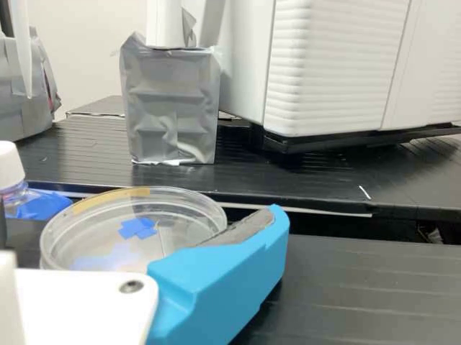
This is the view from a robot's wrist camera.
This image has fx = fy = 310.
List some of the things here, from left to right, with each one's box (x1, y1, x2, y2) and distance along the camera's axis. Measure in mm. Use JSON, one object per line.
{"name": "clear bottle with white cap", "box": [0, 141, 72, 220], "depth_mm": 230}
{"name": "silver tape-covered box", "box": [0, 28, 61, 141], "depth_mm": 369}
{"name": "silver tape-covered box", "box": [120, 33, 220, 165], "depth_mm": 306}
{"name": "white ribbed machine", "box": [182, 0, 461, 137], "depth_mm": 276}

